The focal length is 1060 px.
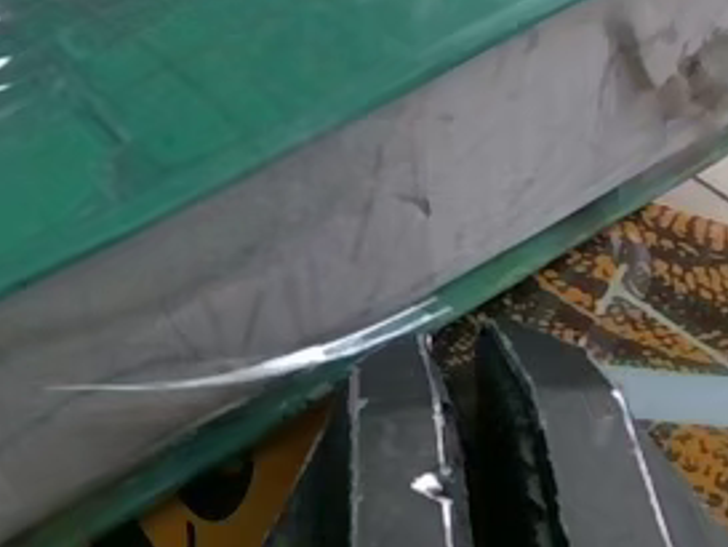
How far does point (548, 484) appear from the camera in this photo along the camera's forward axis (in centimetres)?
7.2

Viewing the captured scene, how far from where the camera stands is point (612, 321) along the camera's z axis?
0.109 m

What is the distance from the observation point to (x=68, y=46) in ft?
0.332

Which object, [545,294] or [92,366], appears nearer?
[92,366]

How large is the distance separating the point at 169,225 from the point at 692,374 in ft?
0.179

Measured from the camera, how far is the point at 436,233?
9.9cm

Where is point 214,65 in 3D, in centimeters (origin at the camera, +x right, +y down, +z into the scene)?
(-1.3, -1.9, 9.4)

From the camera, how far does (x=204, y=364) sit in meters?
0.091

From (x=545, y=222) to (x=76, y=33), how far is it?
0.051 meters

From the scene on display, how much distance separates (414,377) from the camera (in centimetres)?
8.8

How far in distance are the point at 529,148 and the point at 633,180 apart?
17 mm

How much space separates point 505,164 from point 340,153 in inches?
0.80

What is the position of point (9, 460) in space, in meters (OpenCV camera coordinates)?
(-0.029, 0.015, 0.086)

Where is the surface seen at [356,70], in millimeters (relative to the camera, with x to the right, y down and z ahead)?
(-1, -17, 90)

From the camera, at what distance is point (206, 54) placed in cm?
9.6

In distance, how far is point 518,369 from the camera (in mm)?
86

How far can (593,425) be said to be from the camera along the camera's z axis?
7.6 centimetres

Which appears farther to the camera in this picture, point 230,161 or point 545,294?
point 545,294

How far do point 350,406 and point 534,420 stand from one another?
15 mm
